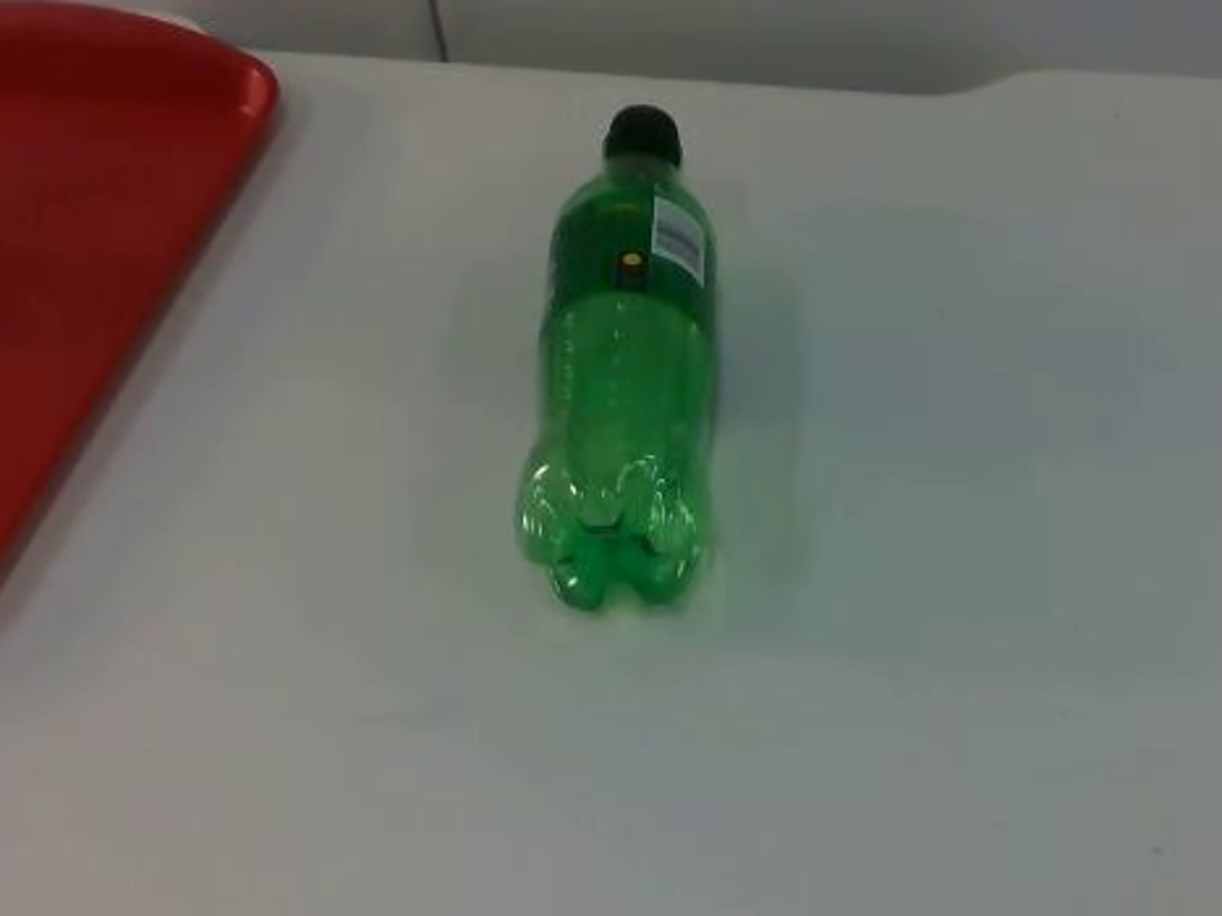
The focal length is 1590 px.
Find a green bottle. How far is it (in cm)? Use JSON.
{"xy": [611, 503], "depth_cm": 48.9}
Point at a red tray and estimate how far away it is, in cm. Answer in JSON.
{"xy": [111, 124], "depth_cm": 71.5}
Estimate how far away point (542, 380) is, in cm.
53.9
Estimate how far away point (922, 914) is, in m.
0.443
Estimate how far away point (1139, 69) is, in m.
0.728
